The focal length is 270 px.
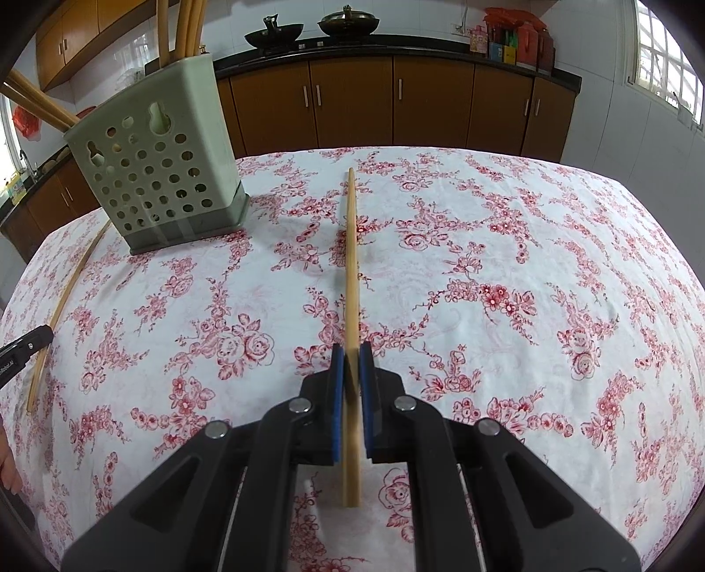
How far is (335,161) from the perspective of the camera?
0.884ft

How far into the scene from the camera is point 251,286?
0.161 metres

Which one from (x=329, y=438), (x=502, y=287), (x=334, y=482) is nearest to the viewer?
(x=329, y=438)

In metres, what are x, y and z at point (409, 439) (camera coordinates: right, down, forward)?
(0.017, 0.045, 0.069)

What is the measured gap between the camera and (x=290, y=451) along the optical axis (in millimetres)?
61

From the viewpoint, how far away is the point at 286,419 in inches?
2.81

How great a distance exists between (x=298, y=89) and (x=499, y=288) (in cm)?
125.3

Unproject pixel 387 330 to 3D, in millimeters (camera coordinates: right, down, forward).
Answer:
(18, 22, 138)

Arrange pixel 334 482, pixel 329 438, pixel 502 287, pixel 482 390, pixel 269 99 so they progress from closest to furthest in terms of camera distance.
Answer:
pixel 329 438 < pixel 334 482 < pixel 482 390 < pixel 502 287 < pixel 269 99

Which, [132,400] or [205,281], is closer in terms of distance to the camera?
[132,400]

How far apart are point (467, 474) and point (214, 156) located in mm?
216

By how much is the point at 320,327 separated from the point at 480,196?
188mm

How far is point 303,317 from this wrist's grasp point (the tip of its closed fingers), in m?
0.037

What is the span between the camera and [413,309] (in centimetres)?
14.5

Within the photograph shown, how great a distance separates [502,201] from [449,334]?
0.161 metres

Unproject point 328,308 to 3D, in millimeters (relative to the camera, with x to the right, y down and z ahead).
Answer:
(-13, 12, 149)

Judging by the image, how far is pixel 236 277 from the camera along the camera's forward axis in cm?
16.8

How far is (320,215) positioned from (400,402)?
0.533ft

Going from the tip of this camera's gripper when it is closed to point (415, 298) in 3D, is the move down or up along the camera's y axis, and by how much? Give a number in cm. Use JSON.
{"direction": "up", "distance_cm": 3.0}

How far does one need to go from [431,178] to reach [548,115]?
1.562m

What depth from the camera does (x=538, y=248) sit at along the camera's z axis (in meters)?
0.174

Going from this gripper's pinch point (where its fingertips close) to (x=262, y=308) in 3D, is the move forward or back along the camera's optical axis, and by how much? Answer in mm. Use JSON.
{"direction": "forward", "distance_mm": 21}

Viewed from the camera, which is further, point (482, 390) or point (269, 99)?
point (269, 99)

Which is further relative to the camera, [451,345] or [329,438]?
[451,345]

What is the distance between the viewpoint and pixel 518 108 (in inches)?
39.50

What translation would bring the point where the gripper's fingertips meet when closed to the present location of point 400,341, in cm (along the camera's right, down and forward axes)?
(2.3, -0.9, 0.4)

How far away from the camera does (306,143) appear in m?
1.188
